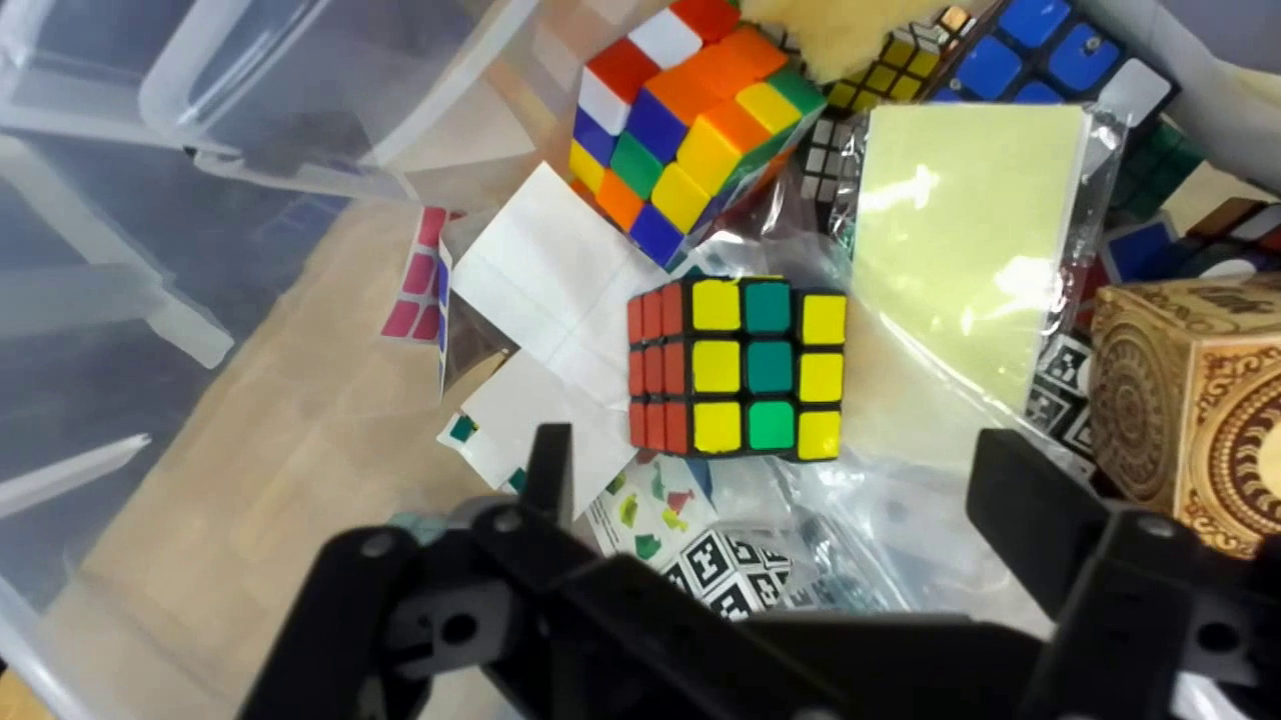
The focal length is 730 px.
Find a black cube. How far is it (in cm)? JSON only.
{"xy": [739, 367], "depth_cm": 22.5}
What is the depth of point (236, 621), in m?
0.491
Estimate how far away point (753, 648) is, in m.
0.080
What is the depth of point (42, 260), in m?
0.148
